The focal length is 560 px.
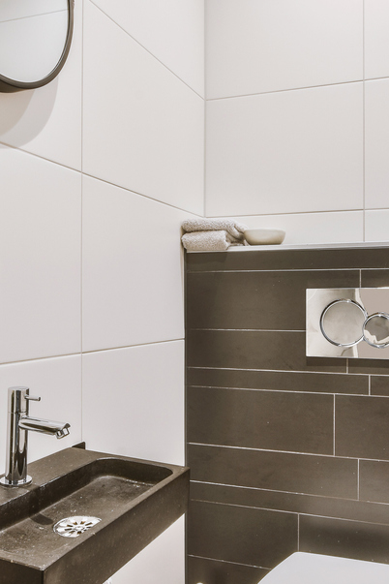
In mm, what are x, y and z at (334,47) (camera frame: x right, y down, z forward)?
(410, -706, 1626)

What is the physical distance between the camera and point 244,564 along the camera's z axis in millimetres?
1551

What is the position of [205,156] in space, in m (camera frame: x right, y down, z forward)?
(0.04, -0.43, 1.80)

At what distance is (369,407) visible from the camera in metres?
1.44

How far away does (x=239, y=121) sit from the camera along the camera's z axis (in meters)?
1.75

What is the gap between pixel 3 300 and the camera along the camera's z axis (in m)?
0.93

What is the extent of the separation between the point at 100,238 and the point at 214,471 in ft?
2.58

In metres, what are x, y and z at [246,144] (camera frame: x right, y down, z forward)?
(0.16, -0.45, 1.73)

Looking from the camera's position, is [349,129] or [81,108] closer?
[81,108]

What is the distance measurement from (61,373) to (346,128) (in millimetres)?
1076

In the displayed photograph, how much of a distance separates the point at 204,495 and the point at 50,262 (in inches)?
35.6

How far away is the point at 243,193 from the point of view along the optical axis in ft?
5.68

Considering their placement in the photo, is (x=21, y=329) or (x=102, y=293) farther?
(x=102, y=293)

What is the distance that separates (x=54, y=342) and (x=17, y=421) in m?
0.20

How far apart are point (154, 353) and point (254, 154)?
2.32ft

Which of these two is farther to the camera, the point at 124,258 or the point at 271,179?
the point at 271,179

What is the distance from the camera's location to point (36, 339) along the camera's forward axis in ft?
3.28

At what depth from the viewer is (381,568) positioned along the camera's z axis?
4.35 ft

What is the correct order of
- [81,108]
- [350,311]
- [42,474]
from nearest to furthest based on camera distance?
[42,474] → [81,108] → [350,311]

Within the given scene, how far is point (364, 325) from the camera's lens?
1434mm

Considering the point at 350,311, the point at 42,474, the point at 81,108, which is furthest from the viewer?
the point at 350,311

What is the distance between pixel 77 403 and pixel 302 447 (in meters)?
0.69

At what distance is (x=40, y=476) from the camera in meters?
0.93
